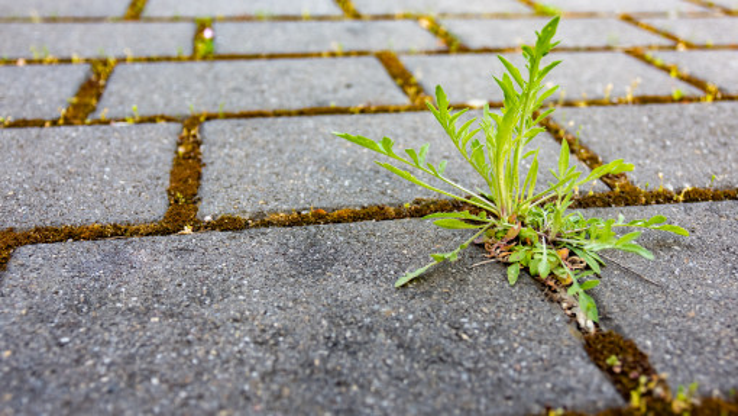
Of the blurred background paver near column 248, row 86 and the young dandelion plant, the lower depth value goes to the young dandelion plant.
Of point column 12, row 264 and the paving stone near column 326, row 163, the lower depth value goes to point column 12, row 264.
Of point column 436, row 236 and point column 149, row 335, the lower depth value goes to point column 149, row 335.
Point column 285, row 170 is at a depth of 39.4 cm.
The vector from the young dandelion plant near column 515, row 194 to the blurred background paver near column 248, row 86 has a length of 21.6 cm.
